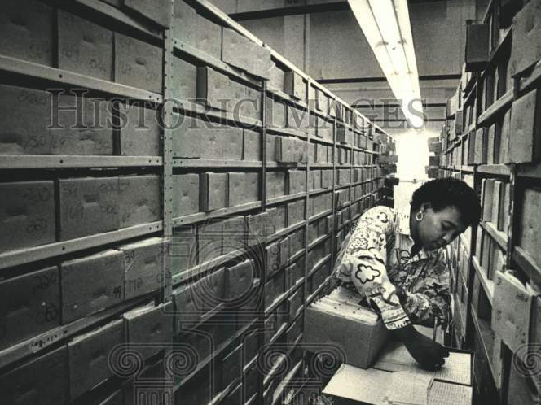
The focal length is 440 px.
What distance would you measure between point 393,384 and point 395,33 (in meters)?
2.20

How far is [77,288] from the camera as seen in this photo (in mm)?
1408

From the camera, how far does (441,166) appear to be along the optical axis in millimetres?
7414

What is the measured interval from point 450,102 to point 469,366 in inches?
154

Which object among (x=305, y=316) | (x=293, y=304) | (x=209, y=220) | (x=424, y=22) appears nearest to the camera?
(x=305, y=316)

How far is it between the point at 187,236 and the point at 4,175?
0.94m

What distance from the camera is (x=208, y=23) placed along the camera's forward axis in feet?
7.31

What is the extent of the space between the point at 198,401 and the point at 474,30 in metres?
2.43

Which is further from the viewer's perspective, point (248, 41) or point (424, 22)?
point (424, 22)

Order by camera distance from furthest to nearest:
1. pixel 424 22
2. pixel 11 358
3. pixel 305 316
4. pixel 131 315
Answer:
1. pixel 424 22
2. pixel 305 316
3. pixel 131 315
4. pixel 11 358

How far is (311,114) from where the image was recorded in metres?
4.33

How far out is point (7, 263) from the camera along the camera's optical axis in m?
1.16

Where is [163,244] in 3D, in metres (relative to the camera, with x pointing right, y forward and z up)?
(-0.46, 1.85, -0.18)

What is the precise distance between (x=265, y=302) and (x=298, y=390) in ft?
4.95

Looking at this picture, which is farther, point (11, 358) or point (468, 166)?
point (468, 166)

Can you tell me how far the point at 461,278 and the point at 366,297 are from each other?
1.89 meters

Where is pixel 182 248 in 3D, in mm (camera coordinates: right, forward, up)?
(-426, 2100, -223)

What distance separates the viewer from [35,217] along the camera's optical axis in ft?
4.13

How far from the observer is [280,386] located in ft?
12.1

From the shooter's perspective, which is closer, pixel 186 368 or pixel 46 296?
pixel 46 296

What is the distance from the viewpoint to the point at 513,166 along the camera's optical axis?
164cm

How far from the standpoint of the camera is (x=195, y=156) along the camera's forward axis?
84.6 inches

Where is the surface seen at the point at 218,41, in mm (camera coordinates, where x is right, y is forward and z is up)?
(-280, 2346, 860)
